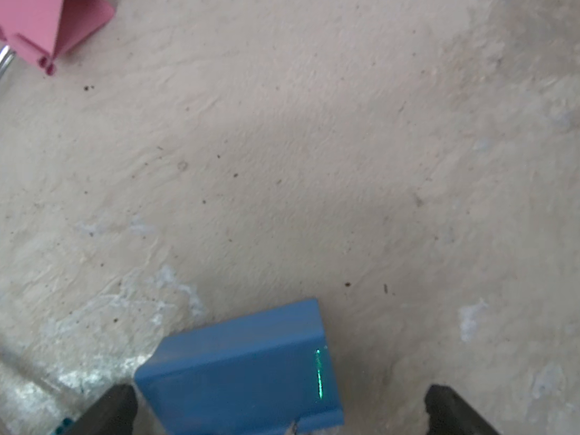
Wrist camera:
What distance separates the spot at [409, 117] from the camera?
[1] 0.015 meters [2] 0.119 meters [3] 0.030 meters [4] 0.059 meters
[2] 0.119 meters

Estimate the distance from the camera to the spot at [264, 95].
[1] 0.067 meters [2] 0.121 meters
[2] 0.121 meters

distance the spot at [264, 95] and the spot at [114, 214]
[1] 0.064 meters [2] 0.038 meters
[1] 0.064 meters

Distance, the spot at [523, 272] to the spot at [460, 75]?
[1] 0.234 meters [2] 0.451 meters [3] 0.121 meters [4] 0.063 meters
[4] 0.063 meters

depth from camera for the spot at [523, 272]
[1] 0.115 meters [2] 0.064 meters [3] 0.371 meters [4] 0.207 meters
[1] 0.115 meters

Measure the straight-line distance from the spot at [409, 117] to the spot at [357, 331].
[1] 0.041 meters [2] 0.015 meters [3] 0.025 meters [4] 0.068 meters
[4] 0.068 meters

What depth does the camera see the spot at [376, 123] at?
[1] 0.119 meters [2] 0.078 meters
[1] 0.119 meters

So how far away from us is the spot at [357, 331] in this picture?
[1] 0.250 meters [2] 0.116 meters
[2] 0.116 meters

